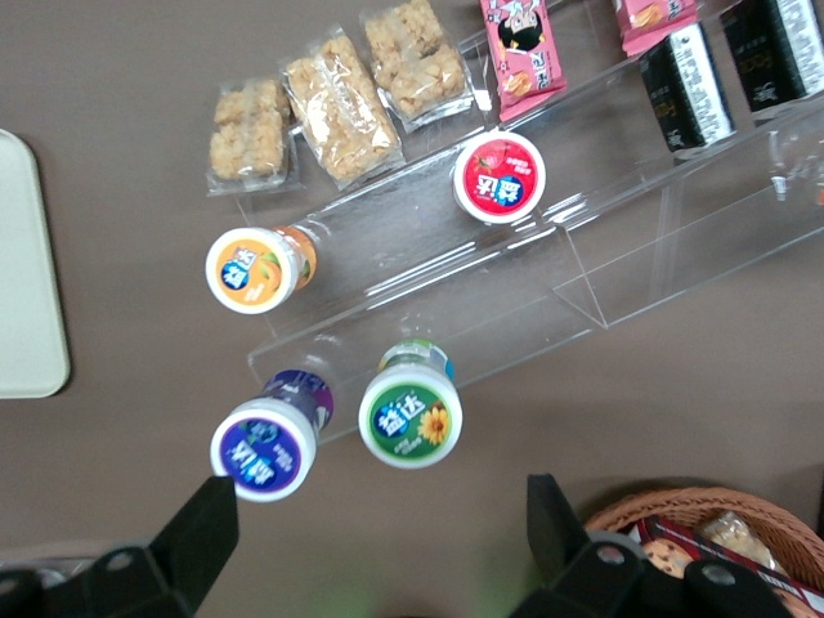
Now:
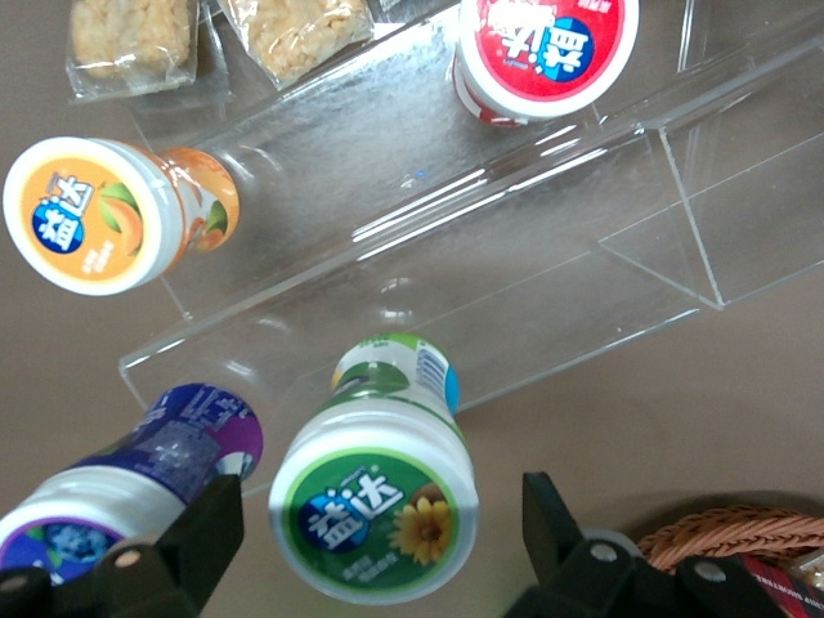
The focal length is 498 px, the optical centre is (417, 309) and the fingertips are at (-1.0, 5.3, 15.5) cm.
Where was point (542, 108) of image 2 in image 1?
[498, 219]
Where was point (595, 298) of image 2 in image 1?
[533, 320]
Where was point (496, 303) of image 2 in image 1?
[476, 323]
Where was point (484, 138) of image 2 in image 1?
[471, 224]
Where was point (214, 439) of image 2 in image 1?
[312, 397]
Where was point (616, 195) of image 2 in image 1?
[541, 263]
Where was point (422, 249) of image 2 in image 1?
[433, 291]
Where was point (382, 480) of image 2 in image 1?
[416, 398]
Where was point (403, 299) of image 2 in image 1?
[421, 320]
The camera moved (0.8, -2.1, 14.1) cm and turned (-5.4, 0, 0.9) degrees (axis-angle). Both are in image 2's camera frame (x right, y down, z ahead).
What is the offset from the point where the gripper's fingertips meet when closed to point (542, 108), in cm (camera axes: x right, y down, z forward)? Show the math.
In image 1: (498, 219)
Lens distortion: small
With the camera's turn undone = (498, 219) rotated by (5.4, 0, -0.9) degrees = (498, 168)
Parallax in y = 168 - 108 = 60 px
Pixels from centre = 168 - 309 = -141 px
Depth = (focal length * move down - pixels from centre * move ahead) / parallax = (498 * (-2.1) - (-141) * 14.1) / 60 = (-1045.8 - (-1988.1)) / 60 = 942.3 / 60 = 15.7 cm
Right of the camera = (x - centre x) * depth / focal length = (542 - 417) * 15.7 / 498 = 3.9 cm
Down from the camera = (y - centre y) * depth / focal length = (108 - 309) * 15.7 / 498 = -6.3 cm
Offset = (right, down, depth) - fingertips = (3.9, -6.3, 15.7) - (-1.0, 5.3, 15.5) = (4.9, -11.6, 0.2) cm
Between the fingers? no
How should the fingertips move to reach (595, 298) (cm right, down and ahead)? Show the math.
In image 1: (533, 320)
Lens distortion: small
With the camera's turn undone = (533, 320) rotated by (5.4, 0, -0.9) degrees = (533, 271)
Parallax in x = 533 - 595 = -62 px
Pixels from centre = 533 - 417 = 116 px
Depth = (focal length * move right - pixels from centre * move ahead) / parallax = (498 * 0.8 - 116 * 14.1) / (-62) = (398.4 - 1635.6) / (-62) = -1237.2 / (-62) = 20.0 cm
Right of the camera = (x - centre x) * depth / focal length = (595 - 417) * 20.0 / 498 = 7.1 cm
Down from the camera = (y - centre y) * depth / focal length = (298 - 309) * 20.0 / 498 = -0.4 cm
Offset = (right, down, depth) - fingertips = (7.1, -0.4, 20.0) - (-1.0, 5.3, 15.5) = (8.1, -5.7, 4.5) cm
Between the fingers? no
